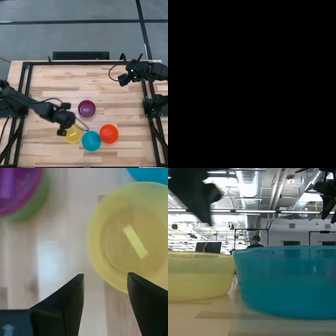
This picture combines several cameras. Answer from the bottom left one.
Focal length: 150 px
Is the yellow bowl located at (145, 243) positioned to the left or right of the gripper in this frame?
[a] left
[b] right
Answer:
[b] right
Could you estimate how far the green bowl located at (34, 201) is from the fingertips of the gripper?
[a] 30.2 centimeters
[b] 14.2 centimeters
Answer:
[b] 14.2 centimeters
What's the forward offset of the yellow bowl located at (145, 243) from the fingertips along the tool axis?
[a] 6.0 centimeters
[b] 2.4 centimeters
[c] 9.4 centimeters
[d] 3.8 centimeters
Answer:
[c] 9.4 centimeters
